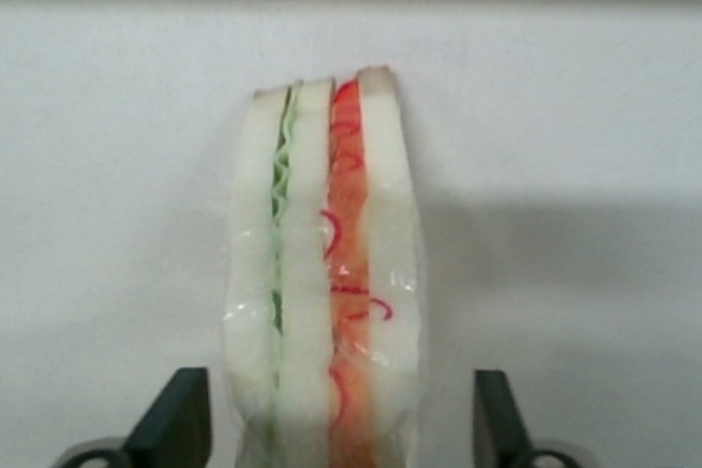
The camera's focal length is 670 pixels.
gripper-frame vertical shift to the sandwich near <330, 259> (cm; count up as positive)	+3.3
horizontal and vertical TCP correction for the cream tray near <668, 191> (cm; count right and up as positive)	(+10.4, +3.8)
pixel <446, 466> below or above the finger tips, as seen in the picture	below
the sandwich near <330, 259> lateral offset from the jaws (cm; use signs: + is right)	-0.4
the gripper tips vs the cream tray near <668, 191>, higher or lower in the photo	lower
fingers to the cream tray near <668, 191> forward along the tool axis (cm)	6.8
